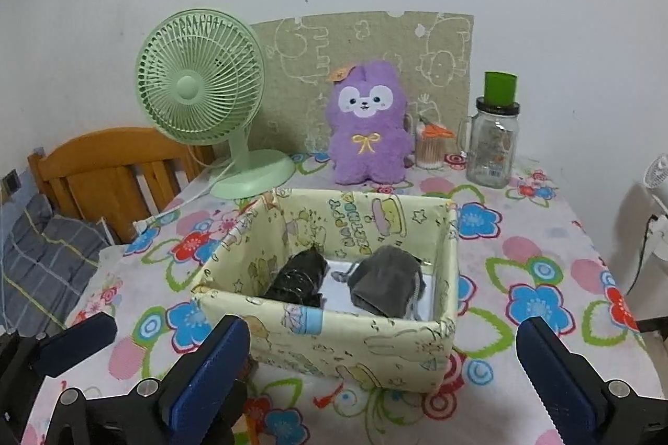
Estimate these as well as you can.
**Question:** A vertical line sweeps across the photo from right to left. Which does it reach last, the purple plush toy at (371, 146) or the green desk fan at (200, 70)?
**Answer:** the green desk fan

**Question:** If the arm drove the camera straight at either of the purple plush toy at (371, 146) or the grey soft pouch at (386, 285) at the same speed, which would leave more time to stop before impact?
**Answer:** the purple plush toy

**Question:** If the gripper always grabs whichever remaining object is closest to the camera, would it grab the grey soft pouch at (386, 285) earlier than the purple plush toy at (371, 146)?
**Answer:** yes

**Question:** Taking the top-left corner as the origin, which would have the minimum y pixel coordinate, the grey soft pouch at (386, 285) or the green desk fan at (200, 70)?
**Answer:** the green desk fan

